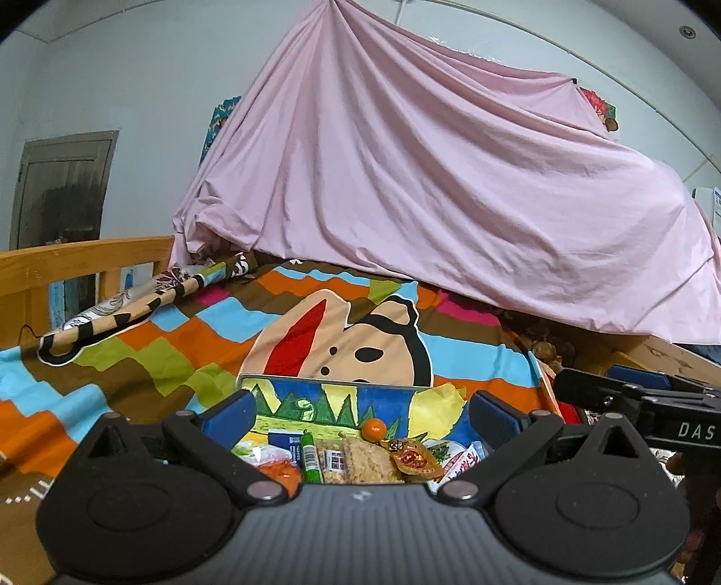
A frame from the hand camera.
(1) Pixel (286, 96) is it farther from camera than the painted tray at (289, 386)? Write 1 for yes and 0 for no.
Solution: 1
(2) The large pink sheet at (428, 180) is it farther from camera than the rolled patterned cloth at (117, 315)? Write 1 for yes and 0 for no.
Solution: 1
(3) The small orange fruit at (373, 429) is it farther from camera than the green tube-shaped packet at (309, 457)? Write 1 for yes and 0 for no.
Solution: 1
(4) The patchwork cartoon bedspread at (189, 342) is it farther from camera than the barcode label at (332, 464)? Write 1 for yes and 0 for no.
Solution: 1
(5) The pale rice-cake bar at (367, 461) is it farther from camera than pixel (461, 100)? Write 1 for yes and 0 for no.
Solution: 0
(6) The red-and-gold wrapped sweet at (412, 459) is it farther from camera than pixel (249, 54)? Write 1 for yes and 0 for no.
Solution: 0
